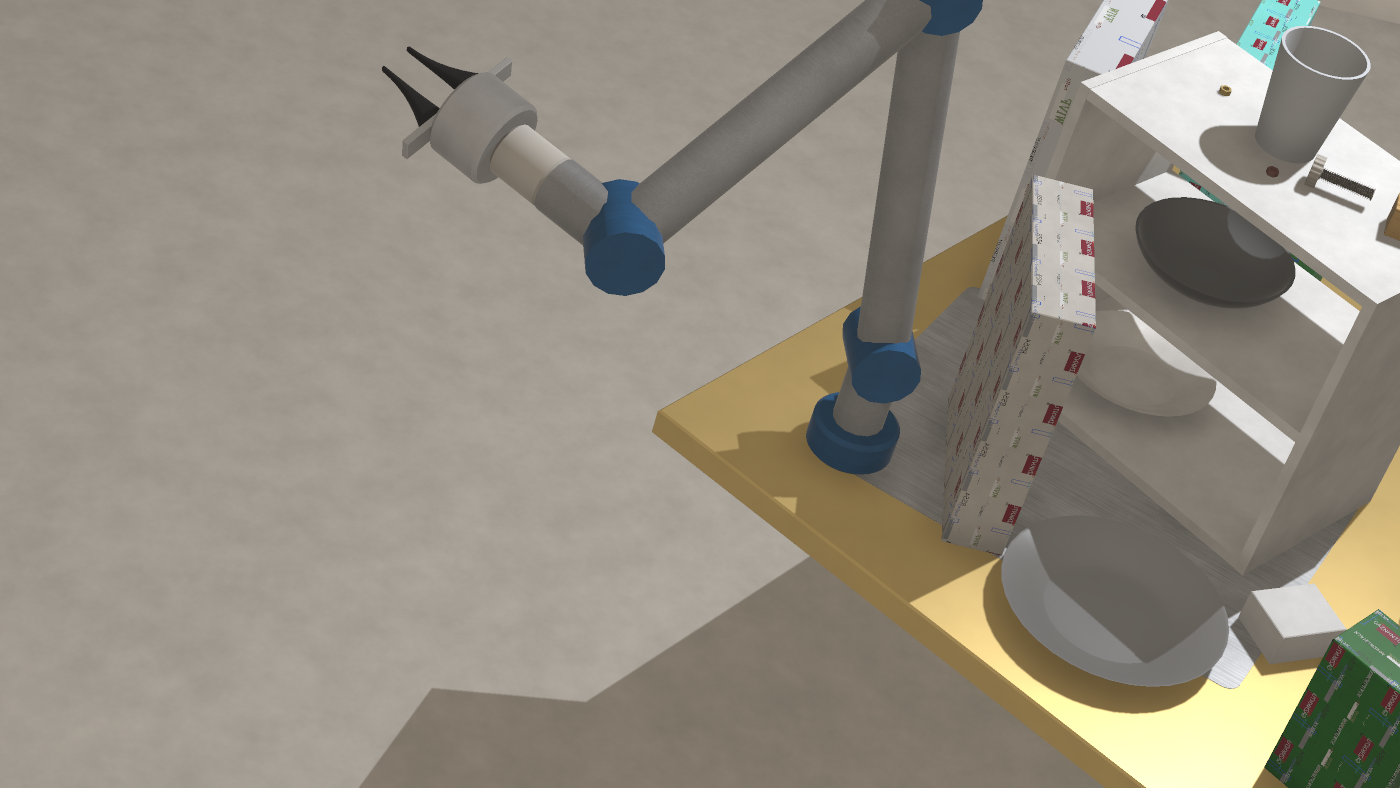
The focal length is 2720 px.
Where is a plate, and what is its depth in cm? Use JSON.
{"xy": [1115, 601], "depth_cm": 238.4}
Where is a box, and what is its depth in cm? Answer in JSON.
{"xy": [1019, 364], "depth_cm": 226.6}
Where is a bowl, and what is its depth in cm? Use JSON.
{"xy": [1212, 253], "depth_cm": 253.1}
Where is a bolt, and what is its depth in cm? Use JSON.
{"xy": [1335, 179], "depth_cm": 235.9}
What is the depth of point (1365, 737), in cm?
218.4
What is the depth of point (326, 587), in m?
3.33
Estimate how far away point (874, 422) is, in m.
2.42
